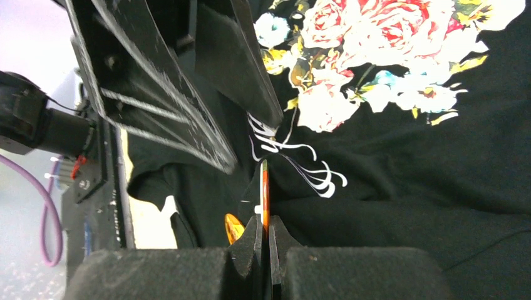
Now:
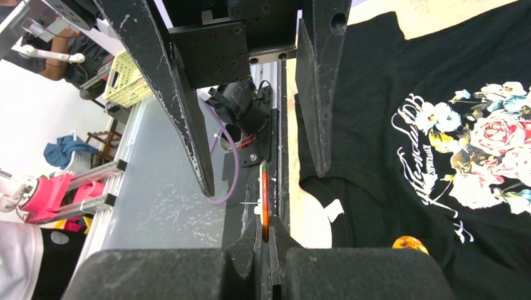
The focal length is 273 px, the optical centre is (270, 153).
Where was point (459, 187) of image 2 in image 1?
[306, 110]
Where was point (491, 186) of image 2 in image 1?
[343, 89]
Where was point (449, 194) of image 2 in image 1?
[298, 124]
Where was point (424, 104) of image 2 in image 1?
hidden
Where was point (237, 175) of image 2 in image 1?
[68, 217]
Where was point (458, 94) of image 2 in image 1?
out of view
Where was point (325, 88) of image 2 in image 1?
moved
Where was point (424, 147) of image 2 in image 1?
hidden
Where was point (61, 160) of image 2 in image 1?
out of view
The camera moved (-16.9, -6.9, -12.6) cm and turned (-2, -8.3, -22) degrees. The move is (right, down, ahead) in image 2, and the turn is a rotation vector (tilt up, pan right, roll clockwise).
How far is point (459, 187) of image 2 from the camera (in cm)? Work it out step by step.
In image 1: (306, 110)
Lens distortion: small
With the camera's turn undone = (306, 110) rotated by (2, 8.3, 22) degrees = (363, 124)
Shift in x = 363 − 459 = -96 px
Pixels from centre = 363 − 270 = 93 px
Depth = (focal length × move right − pixels from centre × move ahead) ÷ shift = (273 × (-16.9) − 93 × (-12.6)) ÷ (-96) = (-4613.7 − (-1171.8)) ÷ (-96) = -3441.9 ÷ (-96) = 35.9 cm
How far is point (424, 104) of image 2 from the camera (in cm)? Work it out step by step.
In image 1: hidden, so can't triangulate
Depth by eye ≈ 41.3 cm
